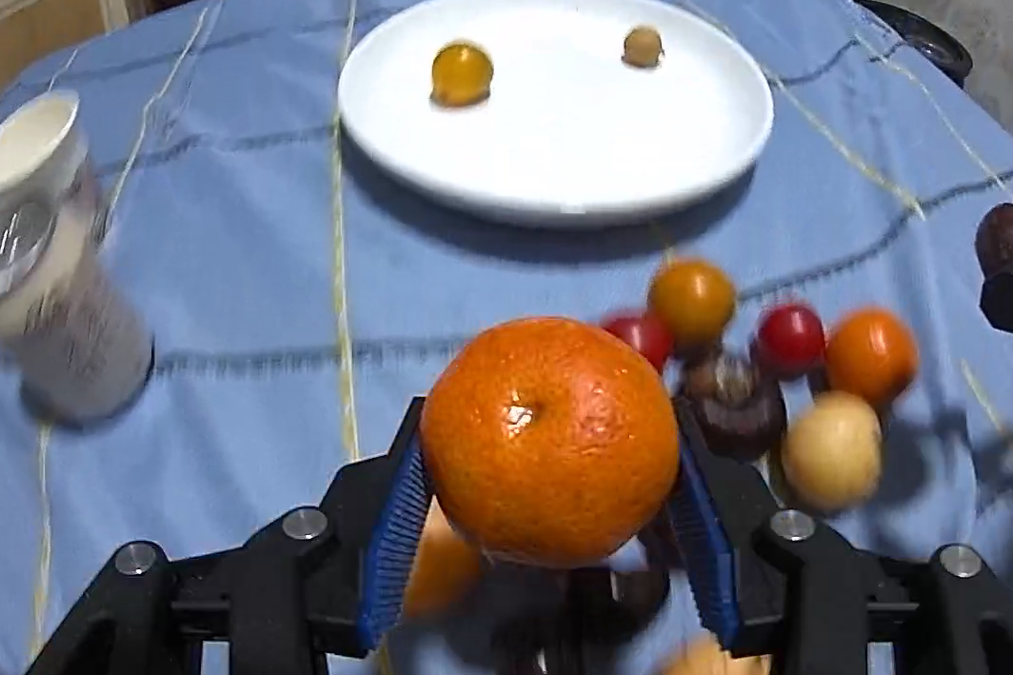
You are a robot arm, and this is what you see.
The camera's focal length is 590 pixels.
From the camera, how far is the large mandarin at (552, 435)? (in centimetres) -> approx. 8.9 cm
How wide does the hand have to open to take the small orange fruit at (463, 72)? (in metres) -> approx. 0.036 m
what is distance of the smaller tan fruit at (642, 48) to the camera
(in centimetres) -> approx. 37.5 cm
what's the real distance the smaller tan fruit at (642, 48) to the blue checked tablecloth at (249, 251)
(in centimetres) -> approx. 27.9 cm
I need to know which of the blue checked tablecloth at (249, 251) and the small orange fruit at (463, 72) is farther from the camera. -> the small orange fruit
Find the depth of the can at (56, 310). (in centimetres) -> approx. 16.2 cm
